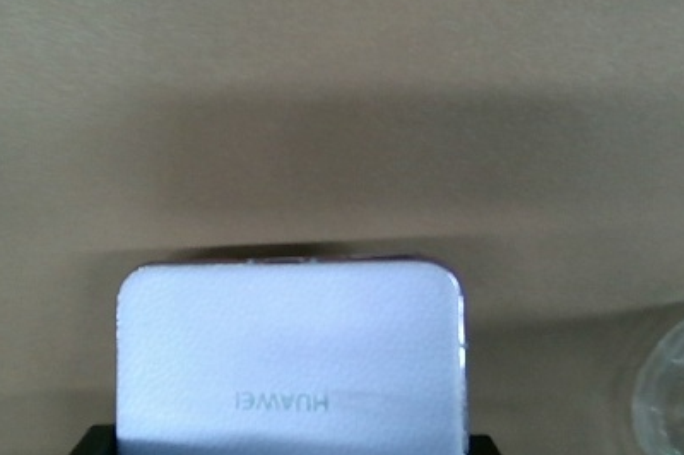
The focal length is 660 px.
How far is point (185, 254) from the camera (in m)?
0.164
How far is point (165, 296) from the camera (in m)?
0.141
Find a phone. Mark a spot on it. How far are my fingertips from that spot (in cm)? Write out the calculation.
Where the fingertips would meet: pixel (299, 454), depth ≈ 16.4 cm
Phone: pixel (294, 397), depth ≈ 13.7 cm
Ahead = object depth - fingertip depth = 13.7 - 16.4 = -2.7 cm
Right of the fingertips ≈ 0.1 cm
Down from the fingertips ≈ -2.2 cm
Straight-line distance = √(ahead² + right² + down²) = √((-2.7)² + 0.1² + (-2.2)²) = 3.5 cm
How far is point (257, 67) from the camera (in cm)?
15.8
